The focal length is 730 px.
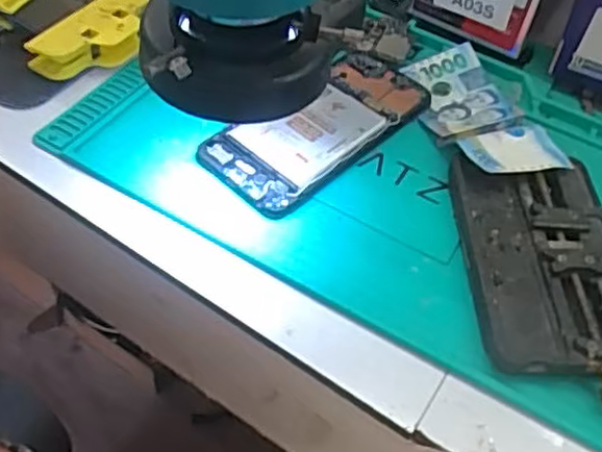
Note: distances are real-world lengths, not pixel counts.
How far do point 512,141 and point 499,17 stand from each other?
10.9 cm

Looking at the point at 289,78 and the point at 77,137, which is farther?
the point at 77,137

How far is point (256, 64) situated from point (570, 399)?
0.227m

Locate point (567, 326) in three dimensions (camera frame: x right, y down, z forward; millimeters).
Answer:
(139, 51, 389)

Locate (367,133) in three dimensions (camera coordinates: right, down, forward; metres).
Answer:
(0.043, -0.061, 0.473)

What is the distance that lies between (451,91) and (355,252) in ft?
0.534

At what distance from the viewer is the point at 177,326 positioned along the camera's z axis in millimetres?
446

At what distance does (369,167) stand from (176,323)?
0.496 ft

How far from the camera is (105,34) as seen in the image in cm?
49.1

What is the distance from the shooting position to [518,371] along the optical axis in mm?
381

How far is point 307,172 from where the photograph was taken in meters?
0.446

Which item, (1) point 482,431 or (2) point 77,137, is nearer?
(1) point 482,431

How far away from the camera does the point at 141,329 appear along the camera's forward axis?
483 millimetres

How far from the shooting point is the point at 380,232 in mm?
437

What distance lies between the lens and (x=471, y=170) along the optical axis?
1.480 ft

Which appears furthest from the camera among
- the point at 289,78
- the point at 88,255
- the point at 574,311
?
the point at 88,255

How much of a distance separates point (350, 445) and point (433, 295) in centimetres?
9.1

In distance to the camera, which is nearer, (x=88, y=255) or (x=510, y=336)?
(x=510, y=336)

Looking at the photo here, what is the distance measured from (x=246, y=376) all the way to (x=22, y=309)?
0.938m

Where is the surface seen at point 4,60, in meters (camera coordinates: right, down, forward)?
(-0.204, -0.114, 0.500)

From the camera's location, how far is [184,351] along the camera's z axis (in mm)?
462

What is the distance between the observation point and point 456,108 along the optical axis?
503mm

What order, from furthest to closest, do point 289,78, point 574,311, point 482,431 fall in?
point 574,311, point 482,431, point 289,78
